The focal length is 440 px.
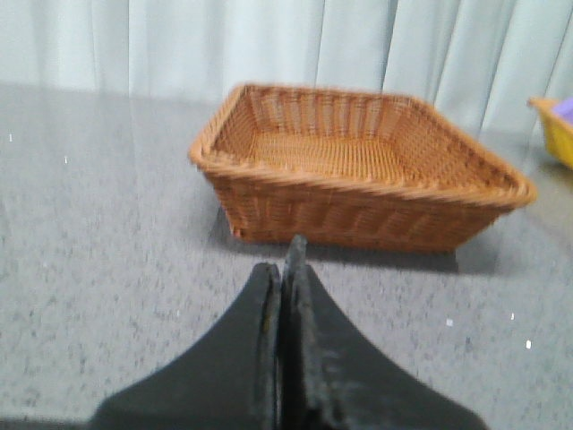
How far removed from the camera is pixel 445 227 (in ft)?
1.008

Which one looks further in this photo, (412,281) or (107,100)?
(107,100)

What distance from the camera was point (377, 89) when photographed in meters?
0.762

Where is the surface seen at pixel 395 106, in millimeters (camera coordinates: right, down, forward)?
(142, -117, 578)

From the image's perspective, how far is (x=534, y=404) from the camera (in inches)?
8.28

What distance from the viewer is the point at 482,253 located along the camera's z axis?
34.7cm

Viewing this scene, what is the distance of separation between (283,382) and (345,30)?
70.2 cm

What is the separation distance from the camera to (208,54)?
0.734m

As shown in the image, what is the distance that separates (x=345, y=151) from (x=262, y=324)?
45.4cm

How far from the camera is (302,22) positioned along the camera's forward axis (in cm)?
71.5

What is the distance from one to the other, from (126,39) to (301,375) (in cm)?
75.0

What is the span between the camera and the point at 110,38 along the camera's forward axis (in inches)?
28.17

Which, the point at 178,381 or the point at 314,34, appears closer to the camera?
the point at 178,381

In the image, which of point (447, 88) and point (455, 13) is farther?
point (447, 88)

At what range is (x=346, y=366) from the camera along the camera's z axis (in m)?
0.070

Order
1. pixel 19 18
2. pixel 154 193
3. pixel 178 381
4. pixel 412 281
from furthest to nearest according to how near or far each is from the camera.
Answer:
pixel 19 18, pixel 154 193, pixel 412 281, pixel 178 381

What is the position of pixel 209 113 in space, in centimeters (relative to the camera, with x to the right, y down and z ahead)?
(-12.5, -13.0, 70.0)

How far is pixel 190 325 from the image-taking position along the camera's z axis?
239mm

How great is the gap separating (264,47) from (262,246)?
501 mm

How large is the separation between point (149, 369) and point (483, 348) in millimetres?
176

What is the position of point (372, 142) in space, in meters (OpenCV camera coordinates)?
(0.113, -0.069, 0.578)

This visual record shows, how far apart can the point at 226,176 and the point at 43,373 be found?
14.0 cm

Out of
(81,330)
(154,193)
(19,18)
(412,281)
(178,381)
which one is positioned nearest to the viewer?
(178,381)
